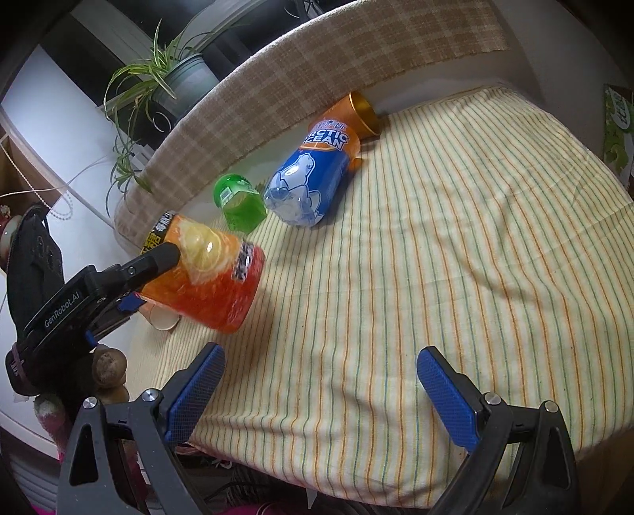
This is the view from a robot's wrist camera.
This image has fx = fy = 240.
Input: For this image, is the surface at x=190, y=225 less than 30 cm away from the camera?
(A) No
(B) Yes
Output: B
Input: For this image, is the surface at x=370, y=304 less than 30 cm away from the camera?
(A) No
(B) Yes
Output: B
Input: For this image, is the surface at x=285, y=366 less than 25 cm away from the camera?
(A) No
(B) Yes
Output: B
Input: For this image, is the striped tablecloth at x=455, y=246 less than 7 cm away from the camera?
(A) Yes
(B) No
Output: B
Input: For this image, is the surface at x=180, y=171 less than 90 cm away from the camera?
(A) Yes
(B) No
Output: A
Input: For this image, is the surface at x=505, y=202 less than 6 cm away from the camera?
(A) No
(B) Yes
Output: A
